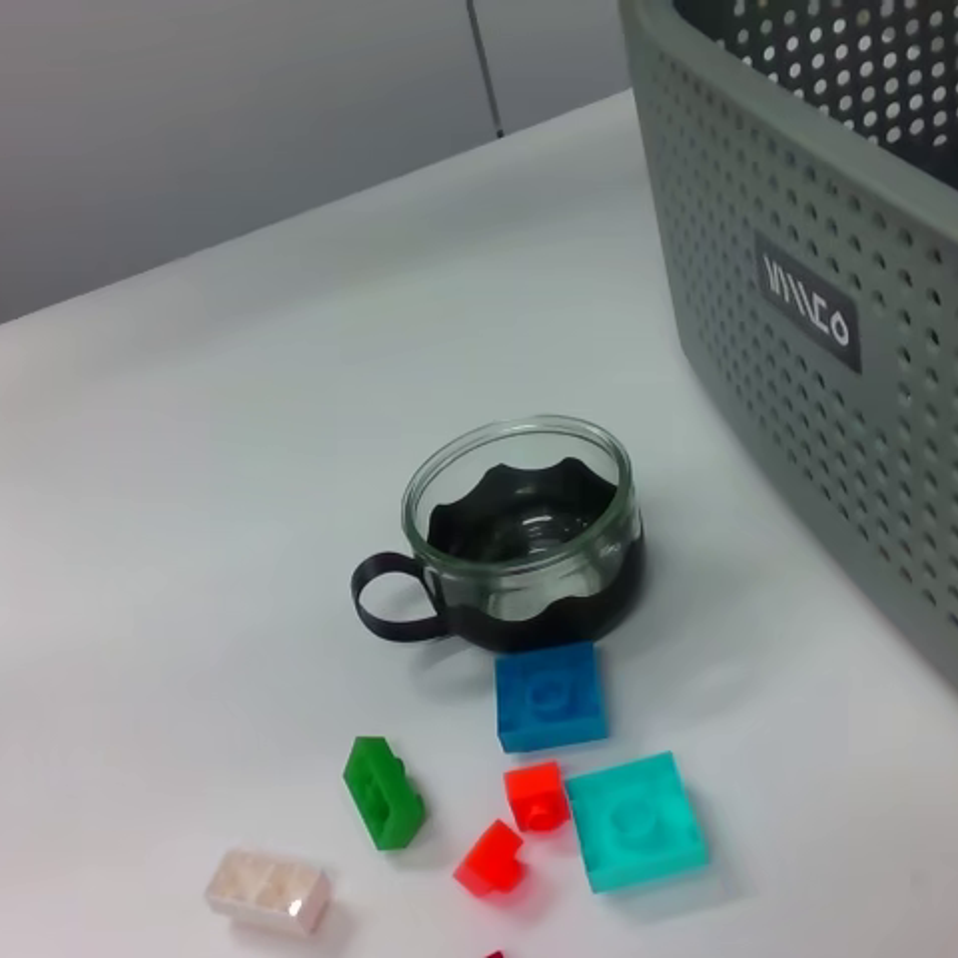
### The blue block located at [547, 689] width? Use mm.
31

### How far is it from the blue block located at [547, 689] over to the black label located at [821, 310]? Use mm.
137

